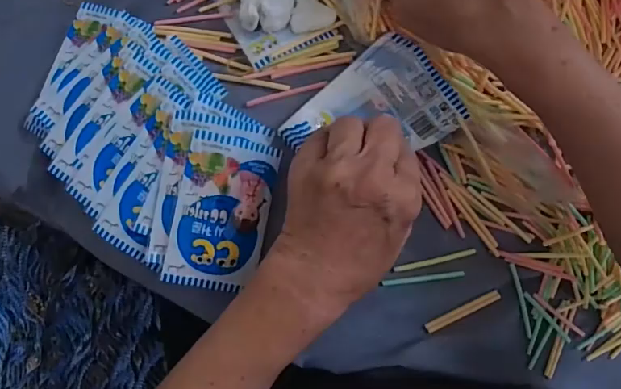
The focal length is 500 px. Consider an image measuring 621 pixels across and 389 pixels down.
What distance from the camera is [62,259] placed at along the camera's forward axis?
1.724 feet

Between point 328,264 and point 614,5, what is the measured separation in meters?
0.351

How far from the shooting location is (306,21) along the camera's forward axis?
1.185 ft

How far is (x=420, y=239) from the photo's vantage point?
355mm

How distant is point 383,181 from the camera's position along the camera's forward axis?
0.272m

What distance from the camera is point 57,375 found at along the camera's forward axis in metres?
0.516

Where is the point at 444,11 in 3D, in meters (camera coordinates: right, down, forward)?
(0.083, -0.118, 0.292)

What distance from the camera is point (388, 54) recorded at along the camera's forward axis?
0.351 meters

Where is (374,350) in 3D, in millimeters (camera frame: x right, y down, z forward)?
(46, 110, 339)

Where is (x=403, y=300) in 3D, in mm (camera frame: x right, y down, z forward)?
(67, 75, 347)

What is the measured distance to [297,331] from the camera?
0.934 ft

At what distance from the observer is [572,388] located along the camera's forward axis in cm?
34.2

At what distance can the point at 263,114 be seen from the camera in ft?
1.194
